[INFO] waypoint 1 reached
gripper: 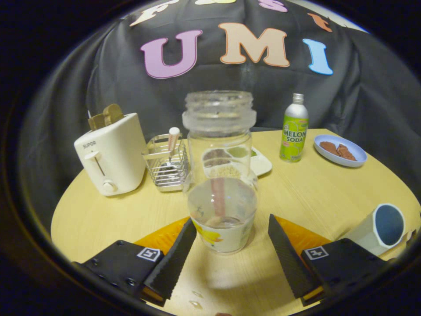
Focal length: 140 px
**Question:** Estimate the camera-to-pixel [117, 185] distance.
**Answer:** 25.1cm

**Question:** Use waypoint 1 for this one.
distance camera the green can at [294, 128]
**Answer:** 28.2cm

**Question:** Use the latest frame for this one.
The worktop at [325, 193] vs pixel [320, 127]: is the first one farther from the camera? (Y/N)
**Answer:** N

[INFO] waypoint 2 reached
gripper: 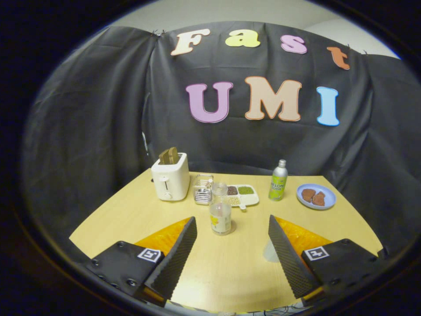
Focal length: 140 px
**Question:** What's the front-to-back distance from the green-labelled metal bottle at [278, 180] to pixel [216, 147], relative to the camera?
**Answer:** 43.5cm

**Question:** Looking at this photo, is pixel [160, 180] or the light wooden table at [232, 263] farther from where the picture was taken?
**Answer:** Pixel [160, 180]

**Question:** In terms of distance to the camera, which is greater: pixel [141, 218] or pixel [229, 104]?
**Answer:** Pixel [229, 104]

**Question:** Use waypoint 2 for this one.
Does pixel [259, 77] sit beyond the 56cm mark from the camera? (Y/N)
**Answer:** Y

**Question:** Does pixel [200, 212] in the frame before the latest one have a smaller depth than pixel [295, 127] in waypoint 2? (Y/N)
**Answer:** Y

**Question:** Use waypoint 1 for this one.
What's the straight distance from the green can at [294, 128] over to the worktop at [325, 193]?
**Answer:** 18.1cm

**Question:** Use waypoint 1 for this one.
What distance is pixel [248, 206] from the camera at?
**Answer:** 9.9cm

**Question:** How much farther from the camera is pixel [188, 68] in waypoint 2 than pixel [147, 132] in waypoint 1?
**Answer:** 11.7cm

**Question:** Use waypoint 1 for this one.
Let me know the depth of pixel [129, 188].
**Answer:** 27.0cm

